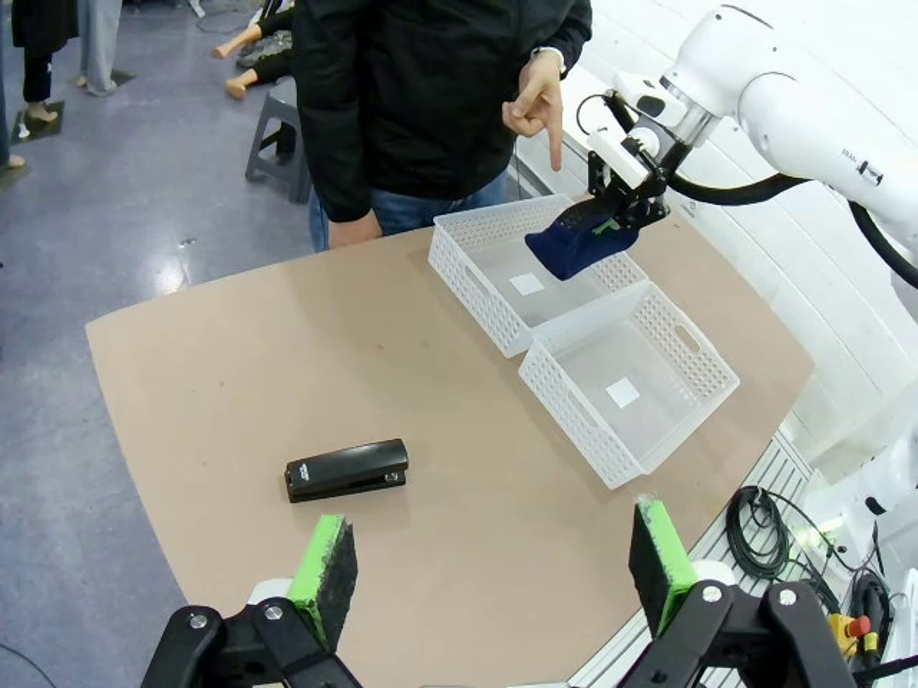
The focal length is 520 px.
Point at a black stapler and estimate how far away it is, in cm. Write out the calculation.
Location: (370, 466)
Edge pixels: (286, 481), (408, 460)
Span in pixels = sqrt((408 - 286)^2 + (481 - 460)^2) = 124 px
Actual span: about 11.6 cm
Distance from the camera = focal length * actual span / span in pixels = 520 * 11.6 / 124 = 48.6 cm
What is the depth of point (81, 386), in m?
1.233
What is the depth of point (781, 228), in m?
1.680
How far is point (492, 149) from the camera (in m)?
0.777
